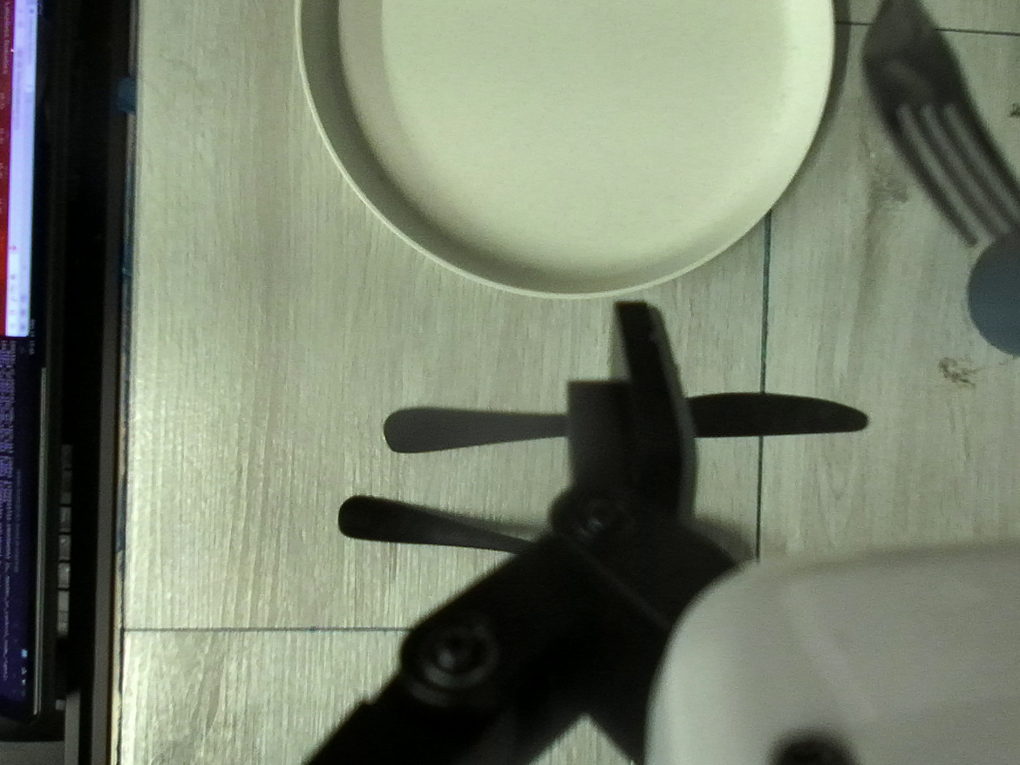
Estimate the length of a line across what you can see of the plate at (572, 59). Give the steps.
Actual span: about 24.6 cm
Edges: (305, 82), (831, 82)
Apparent span = 831 - 305 = 526 px
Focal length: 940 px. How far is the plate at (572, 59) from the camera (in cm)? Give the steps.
Distance from the camera = focal length * actual span / apparent span = 940 * 24.6 / 526 = 44.0 cm
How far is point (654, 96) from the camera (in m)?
0.462
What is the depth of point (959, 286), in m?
0.481
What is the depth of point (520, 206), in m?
0.456
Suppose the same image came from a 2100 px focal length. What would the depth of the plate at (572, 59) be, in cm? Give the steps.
Distance from the camera = focal length * actual span / apparent span = 2100 * 24.6 / 526 = 98.2 cm
